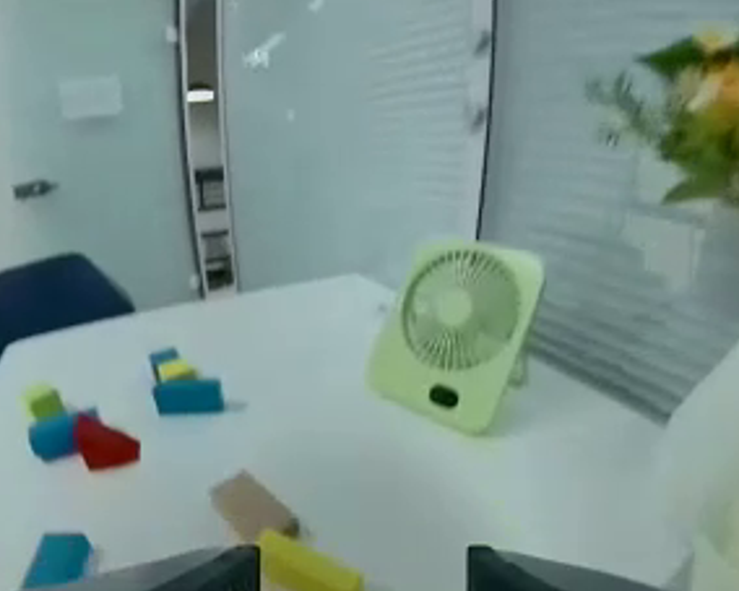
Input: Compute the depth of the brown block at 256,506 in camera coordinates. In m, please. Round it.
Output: 0.22
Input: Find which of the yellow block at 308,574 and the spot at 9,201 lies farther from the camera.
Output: spot at 9,201
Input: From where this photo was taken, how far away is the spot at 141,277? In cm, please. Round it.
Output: 204
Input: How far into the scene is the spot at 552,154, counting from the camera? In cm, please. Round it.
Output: 42
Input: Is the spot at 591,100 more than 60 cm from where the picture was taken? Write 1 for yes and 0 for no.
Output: 0
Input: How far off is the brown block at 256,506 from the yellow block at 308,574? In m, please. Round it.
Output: 0.07
